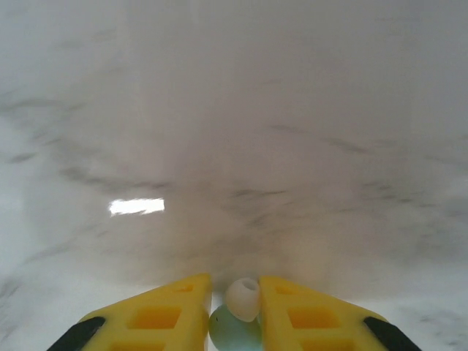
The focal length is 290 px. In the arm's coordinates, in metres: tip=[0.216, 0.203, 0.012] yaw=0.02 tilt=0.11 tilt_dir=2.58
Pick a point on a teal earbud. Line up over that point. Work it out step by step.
Teal earbud: pixel (235, 330)
Where the gripper would land: (238, 284)
Gap right in the picture: about 0.000 m
Gap up in the picture: about -0.006 m
Picture right, in the arm's axes = (cos(yaw), sin(yaw)) = (cos(0.02), sin(0.02)) = (1.000, 0.020)
Picture up, in the arm's axes = (-sin(yaw), cos(yaw)) = (-0.020, 1.000)
Move = gap right * picture right + gap up * picture up = 0.000 * (1.000, 0.020) + (-0.006) * (-0.020, 1.000) = (0.000, -0.006) m
Goal = tip + move = (0.216, 0.203) + (0.000, -0.006) = (0.216, 0.197) m
Distance to move = sqrt(0.000^2 + (-0.006)^2) = 0.006 m
Lined up to begin with (within 0.02 m)? 0.006 < 0.02, so yes
